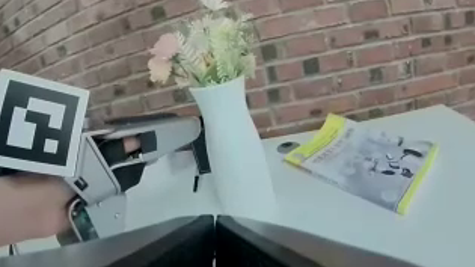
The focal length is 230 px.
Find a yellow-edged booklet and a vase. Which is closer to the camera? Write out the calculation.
Yellow-edged booklet: at (376, 166), depth ~ 36.0 cm
Vase: at (235, 153), depth ~ 31.6 cm
Compare the depths: 31.6 < 36.0
Answer: vase
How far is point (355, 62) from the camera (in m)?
0.54
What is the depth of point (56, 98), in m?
0.14
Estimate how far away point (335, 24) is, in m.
0.52
